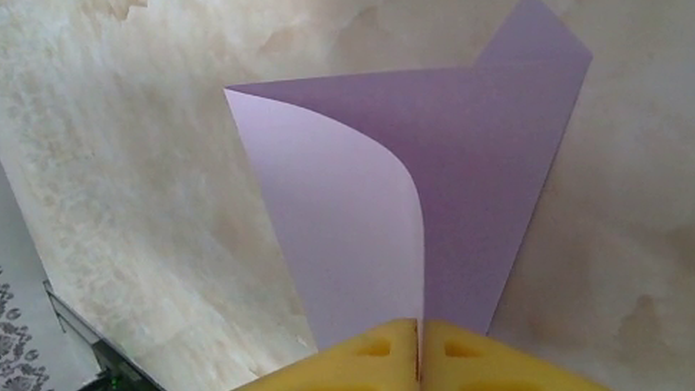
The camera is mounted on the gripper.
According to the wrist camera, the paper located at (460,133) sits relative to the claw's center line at 0.027m up.
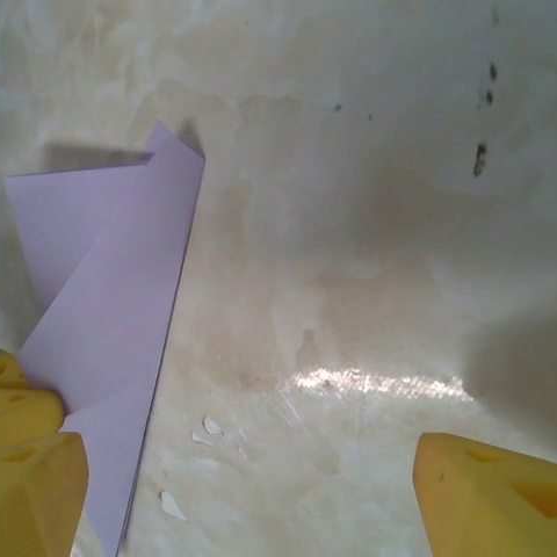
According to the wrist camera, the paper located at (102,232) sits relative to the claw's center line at 0.021m up.
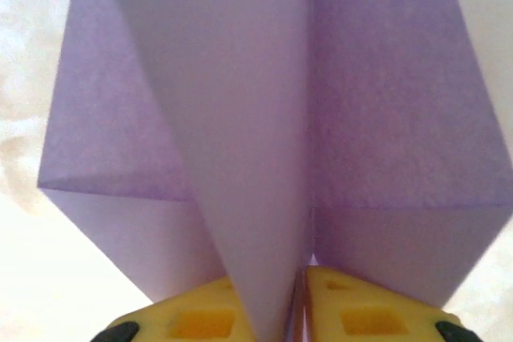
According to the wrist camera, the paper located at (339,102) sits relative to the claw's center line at 0.042m up.
